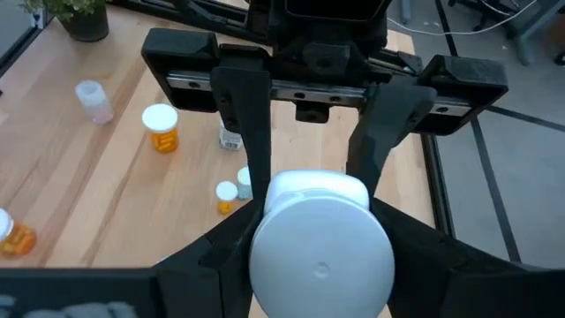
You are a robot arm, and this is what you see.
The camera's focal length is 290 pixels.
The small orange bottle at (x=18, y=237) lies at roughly 32 cm from the camera.
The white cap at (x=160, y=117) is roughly 5 cm across.
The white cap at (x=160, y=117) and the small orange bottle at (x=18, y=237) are 21 cm apart.
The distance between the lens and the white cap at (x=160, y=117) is 38 cm.
